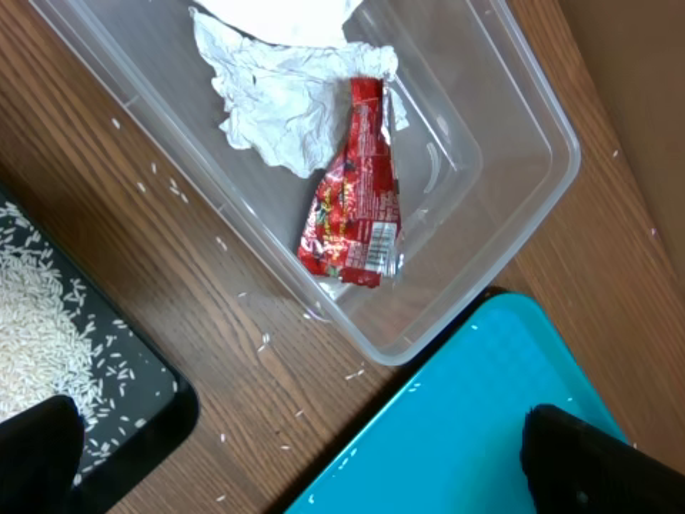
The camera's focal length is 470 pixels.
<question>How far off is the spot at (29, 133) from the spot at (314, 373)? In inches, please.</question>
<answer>About 9.5 inches.</answer>
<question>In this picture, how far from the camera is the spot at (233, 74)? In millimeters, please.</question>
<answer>About 283 millimeters.</answer>
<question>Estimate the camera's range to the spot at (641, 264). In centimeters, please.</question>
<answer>About 48.7 centimeters.</answer>
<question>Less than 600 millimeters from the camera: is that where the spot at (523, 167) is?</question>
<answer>Yep.</answer>
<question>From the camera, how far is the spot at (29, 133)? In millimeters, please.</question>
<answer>About 252 millimeters.</answer>
